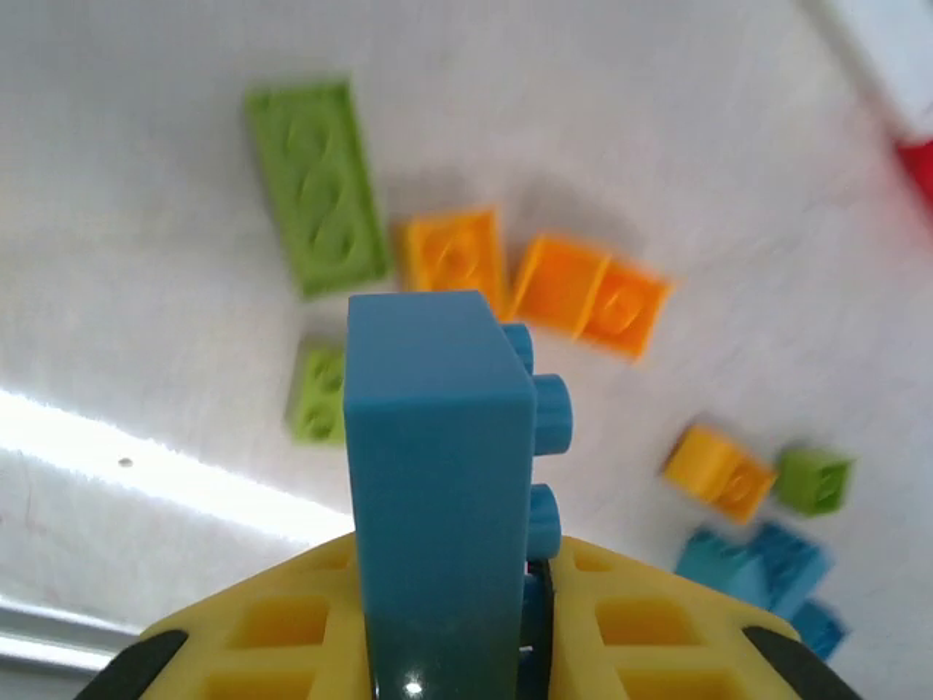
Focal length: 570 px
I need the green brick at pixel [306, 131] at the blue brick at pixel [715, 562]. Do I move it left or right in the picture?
Right
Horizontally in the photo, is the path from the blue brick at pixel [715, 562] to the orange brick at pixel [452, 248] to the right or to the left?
Left
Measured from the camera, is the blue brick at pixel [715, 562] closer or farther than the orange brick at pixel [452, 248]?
Farther
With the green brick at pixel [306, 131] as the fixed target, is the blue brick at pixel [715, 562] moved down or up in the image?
Up
